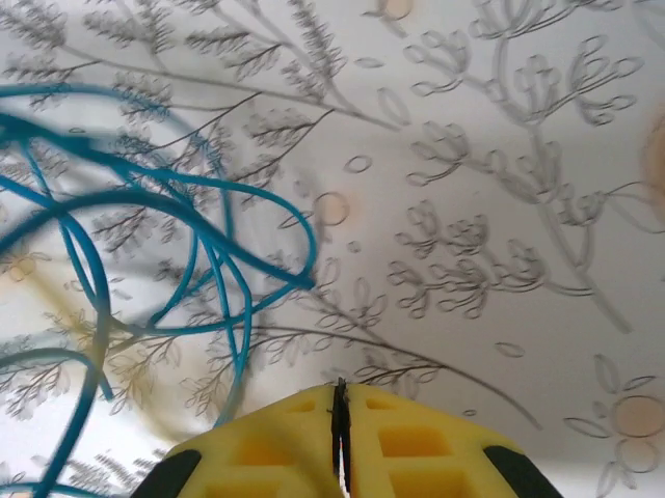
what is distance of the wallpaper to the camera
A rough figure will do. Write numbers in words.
Ten centimetres.
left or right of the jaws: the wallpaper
Right.
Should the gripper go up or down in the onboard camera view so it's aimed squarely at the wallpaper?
Up.
